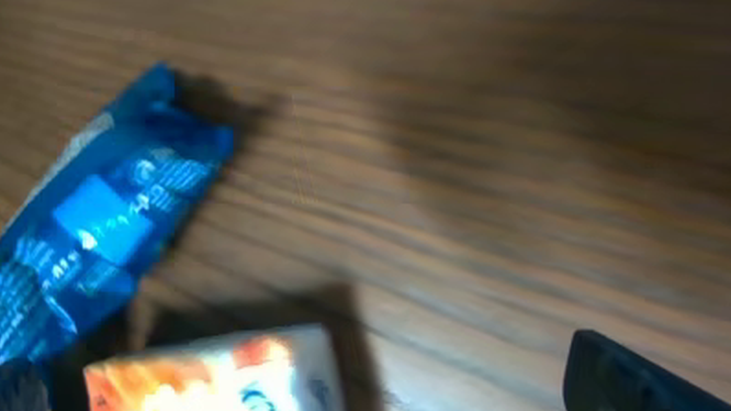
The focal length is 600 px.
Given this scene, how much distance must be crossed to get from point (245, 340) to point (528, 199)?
8.1 centimetres

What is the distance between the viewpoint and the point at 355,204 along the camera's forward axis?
0.551 ft

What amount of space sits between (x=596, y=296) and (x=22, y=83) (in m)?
0.206

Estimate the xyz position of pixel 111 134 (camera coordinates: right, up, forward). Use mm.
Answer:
(-74, 20, 164)

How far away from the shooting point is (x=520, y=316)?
0.154 metres

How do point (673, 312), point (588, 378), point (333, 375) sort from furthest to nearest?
point (333, 375), point (673, 312), point (588, 378)

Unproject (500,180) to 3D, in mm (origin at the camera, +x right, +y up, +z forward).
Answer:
(33, 6, 155)

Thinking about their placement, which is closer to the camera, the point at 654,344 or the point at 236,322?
the point at 654,344

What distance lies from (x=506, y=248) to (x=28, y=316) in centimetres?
12.9

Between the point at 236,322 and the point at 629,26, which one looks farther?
the point at 236,322

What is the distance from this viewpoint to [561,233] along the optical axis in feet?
0.495

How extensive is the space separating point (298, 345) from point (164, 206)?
0.172ft

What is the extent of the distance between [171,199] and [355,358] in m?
0.068

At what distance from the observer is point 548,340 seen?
15.2 centimetres

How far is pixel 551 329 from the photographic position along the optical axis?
152 mm

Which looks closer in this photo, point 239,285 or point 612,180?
point 612,180

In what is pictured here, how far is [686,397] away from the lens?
72 millimetres

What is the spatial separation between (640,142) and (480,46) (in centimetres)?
4.4

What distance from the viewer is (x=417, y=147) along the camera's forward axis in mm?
162

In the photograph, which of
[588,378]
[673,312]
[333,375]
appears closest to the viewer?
[588,378]

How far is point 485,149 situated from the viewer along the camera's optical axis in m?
0.156

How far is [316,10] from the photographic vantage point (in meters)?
0.171

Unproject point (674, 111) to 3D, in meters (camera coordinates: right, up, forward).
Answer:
(0.069, 0.021, 0.143)
